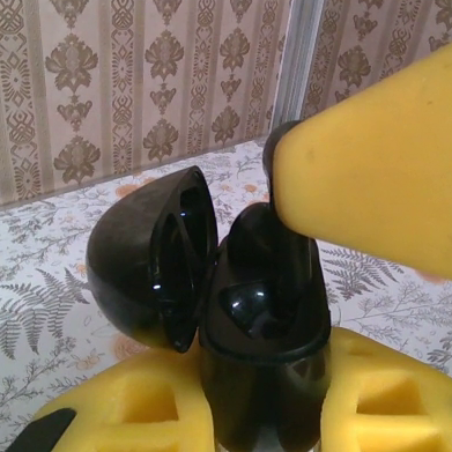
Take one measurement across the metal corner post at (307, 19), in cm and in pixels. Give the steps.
Physical size ≈ 5.4 cm
Edges: (290, 17), (319, 22)
Size in pixels = sqrt((319 - 290)^2 + (22 - 17)^2) = 29 px
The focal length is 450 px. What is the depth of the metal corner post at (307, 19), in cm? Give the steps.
Distance from the camera = focal length * physical size / size in pixels = 450 * 5.4 / 29 = 83.8 cm
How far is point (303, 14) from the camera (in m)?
0.806
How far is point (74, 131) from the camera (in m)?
0.610
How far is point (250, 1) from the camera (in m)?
0.732
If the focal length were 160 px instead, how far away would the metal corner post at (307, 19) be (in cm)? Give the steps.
Distance from the camera = focal length * physical size / size in pixels = 160 * 5.4 / 29 = 29.8 cm
